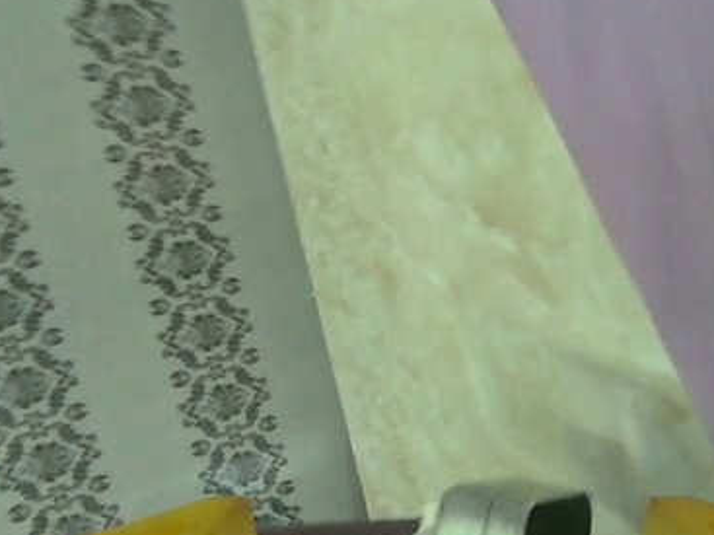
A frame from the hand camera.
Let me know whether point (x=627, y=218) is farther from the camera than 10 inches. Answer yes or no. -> no
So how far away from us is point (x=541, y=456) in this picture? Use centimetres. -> 26.9 centimetres
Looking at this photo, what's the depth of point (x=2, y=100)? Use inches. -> 21.9 inches
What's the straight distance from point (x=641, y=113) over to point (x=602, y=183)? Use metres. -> 0.025 metres
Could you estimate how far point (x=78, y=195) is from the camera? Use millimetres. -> 579 millimetres
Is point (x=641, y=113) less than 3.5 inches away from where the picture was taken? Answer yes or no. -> no
